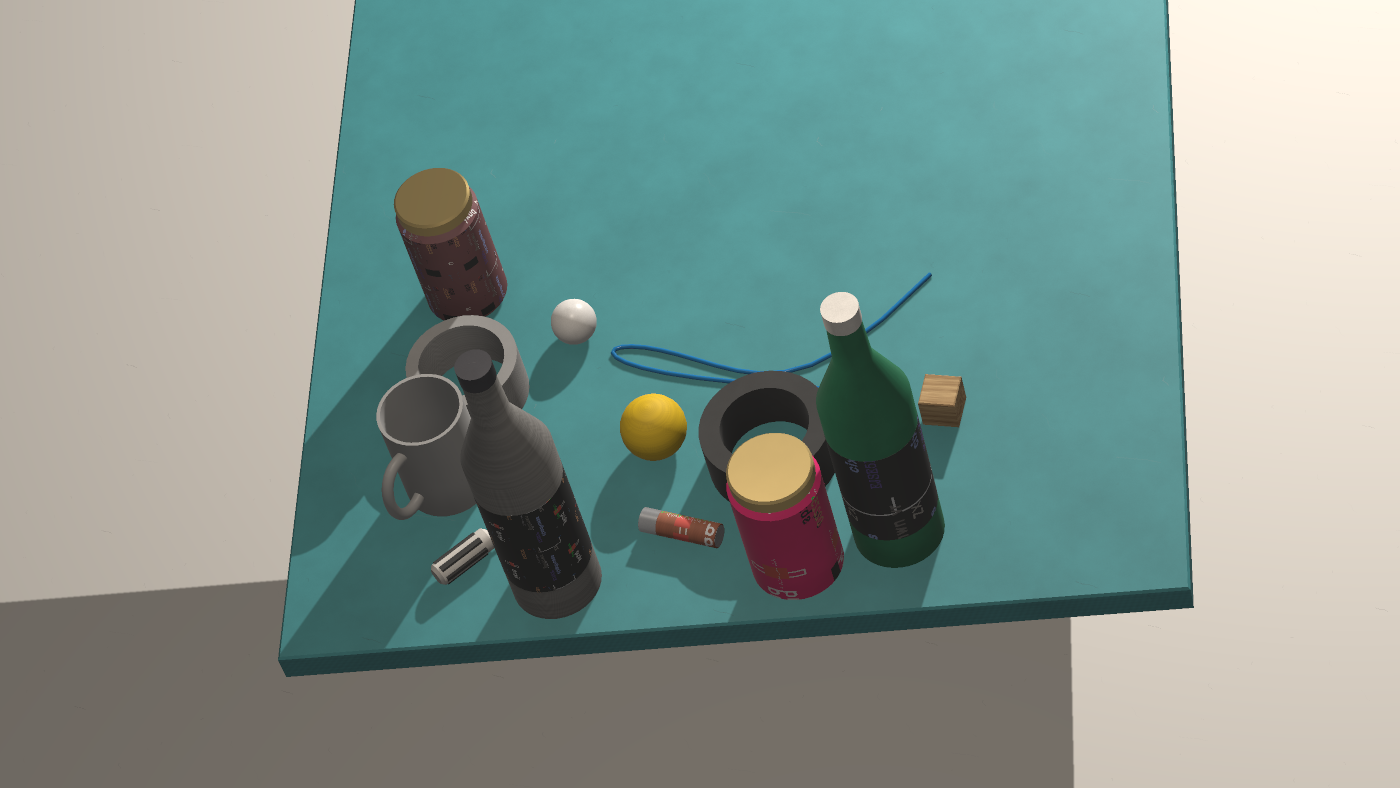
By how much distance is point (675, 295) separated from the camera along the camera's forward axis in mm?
3597

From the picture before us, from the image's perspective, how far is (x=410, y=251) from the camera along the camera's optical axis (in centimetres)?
355.6

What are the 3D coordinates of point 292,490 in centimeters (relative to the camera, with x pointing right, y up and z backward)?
(-44.8, -10.6, -453.0)

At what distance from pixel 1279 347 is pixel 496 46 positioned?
102.5 centimetres

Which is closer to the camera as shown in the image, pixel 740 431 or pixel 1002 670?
pixel 740 431

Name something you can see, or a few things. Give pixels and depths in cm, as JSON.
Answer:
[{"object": "mug", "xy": [425, 446], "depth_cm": 342.1}, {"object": "bottle", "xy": [876, 444], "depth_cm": 324.4}]

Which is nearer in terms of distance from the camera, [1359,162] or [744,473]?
[744,473]

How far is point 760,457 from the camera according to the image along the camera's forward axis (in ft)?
10.819

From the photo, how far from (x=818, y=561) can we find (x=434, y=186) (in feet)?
1.618

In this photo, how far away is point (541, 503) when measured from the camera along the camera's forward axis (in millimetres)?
3295

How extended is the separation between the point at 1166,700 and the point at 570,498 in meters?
1.025

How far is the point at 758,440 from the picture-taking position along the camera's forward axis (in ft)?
10.854

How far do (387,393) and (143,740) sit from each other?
103.3 centimetres

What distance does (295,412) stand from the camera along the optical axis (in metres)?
4.596

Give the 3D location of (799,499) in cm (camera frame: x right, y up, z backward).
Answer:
(7.9, -8.4, -327.8)

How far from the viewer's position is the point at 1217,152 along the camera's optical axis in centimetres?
456.5

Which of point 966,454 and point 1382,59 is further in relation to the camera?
point 1382,59

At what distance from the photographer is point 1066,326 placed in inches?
137.55
